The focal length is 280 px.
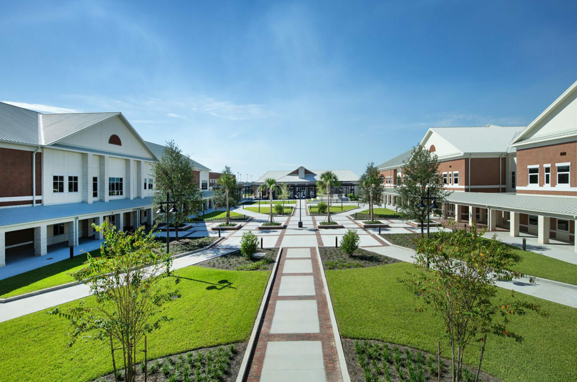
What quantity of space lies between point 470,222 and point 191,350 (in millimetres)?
30455

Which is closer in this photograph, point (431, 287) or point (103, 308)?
point (431, 287)

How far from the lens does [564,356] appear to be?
283 inches

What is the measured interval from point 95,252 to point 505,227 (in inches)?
1480

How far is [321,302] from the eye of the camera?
451 inches

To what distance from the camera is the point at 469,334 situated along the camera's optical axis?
596cm

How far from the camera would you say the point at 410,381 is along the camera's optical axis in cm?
663

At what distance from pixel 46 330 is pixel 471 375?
1319cm

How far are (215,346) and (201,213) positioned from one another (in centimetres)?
3793

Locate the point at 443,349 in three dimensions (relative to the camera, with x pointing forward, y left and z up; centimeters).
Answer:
(795, -467, -476)

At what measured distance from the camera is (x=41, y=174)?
22165 mm

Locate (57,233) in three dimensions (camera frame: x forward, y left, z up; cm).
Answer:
(2399, 1906, -358)

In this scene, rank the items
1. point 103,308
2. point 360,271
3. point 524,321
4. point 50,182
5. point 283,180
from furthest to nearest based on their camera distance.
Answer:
point 283,180, point 50,182, point 360,271, point 103,308, point 524,321

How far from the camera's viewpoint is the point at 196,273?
51.7 ft

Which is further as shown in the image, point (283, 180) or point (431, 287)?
point (283, 180)

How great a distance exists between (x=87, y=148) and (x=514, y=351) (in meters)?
32.0

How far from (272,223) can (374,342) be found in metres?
24.3

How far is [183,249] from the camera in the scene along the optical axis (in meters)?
21.4

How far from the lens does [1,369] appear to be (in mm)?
7732

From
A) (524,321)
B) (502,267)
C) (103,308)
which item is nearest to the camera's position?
(502,267)

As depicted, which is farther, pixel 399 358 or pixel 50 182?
pixel 50 182

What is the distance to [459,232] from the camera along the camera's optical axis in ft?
21.2

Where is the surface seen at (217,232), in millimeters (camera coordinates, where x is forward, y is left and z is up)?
(29964, 7456, -4432)
